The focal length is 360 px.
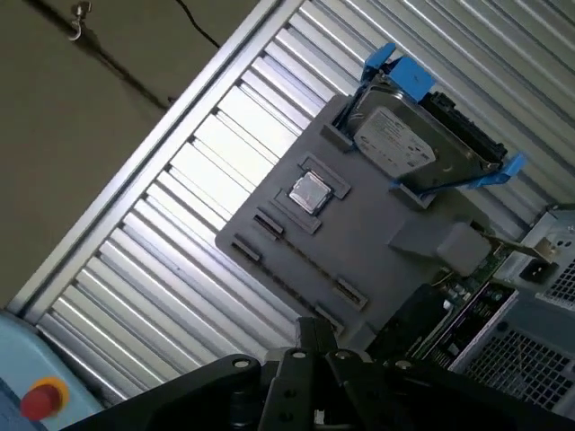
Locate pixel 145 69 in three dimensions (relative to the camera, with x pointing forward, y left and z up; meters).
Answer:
(1.126, 0.458, 0.480)

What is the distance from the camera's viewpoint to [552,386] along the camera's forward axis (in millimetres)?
236

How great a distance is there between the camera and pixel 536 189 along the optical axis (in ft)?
1.244

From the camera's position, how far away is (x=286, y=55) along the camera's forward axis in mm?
375

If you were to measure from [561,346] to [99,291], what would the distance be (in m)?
0.416

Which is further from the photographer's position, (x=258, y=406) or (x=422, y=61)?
(x=422, y=61)

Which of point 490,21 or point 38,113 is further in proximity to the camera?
point 38,113

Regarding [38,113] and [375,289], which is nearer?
[375,289]

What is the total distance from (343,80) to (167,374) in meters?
0.366

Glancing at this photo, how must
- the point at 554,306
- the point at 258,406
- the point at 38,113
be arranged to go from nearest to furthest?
the point at 258,406
the point at 554,306
the point at 38,113

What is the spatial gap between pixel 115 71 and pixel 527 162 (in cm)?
117.6

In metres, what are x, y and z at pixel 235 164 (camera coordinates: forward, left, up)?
(0.375, 0.055, 0.058)

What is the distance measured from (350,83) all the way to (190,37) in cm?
95.0

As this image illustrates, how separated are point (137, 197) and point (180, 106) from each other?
107 millimetres

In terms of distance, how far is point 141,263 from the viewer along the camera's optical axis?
1.236 feet

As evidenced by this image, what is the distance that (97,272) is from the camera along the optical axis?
1.234 ft

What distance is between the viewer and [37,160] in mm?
1130

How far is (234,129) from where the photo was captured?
1.239 ft

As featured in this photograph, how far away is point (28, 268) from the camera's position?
113.6 centimetres

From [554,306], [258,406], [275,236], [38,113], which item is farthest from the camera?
[38,113]

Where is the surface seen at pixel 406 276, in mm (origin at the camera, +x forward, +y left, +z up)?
(371, -124, -59)

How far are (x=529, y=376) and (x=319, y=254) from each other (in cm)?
19.9

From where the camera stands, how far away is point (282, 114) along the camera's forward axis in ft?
1.233
